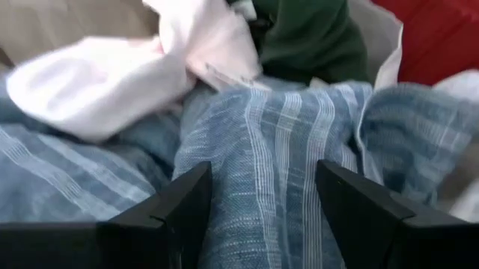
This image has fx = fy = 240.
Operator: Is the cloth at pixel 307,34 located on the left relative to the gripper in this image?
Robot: No.
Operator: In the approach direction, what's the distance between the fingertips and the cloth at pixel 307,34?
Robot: Approx. 12.3 cm.
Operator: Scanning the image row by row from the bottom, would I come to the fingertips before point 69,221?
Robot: No.
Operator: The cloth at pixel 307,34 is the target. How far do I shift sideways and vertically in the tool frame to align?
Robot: Right 4.6 cm and up 6.4 cm.
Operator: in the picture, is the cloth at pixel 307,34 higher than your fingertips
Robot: Yes.
